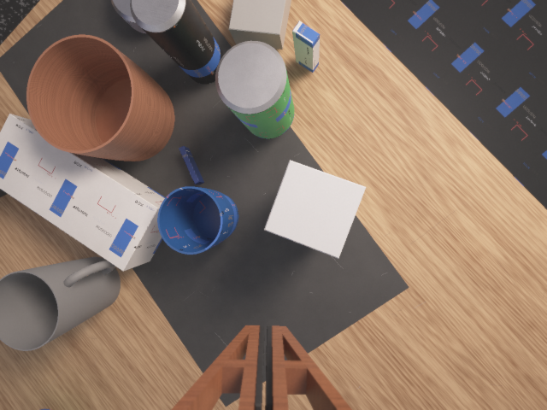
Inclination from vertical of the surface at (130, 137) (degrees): 1
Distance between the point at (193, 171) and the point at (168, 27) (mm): 163
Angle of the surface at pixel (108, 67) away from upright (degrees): 3
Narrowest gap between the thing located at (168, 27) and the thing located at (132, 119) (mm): 35
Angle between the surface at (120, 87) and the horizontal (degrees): 0
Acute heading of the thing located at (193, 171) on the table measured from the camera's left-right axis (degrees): 65
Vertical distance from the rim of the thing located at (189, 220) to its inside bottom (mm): 83
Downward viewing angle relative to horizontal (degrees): 83
